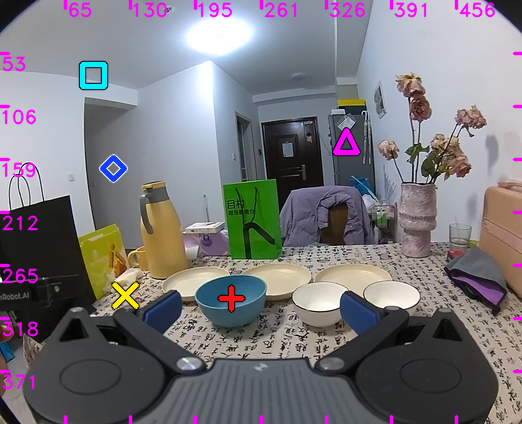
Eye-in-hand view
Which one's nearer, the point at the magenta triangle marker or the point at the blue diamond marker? The point at the magenta triangle marker
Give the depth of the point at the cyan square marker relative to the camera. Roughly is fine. 2.1 m
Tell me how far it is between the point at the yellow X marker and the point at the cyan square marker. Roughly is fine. 3.3 m
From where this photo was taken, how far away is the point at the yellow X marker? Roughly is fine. 0.6 m
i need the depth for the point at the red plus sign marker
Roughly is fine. 0.5 m
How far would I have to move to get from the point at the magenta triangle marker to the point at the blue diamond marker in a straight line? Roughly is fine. 3.7 m
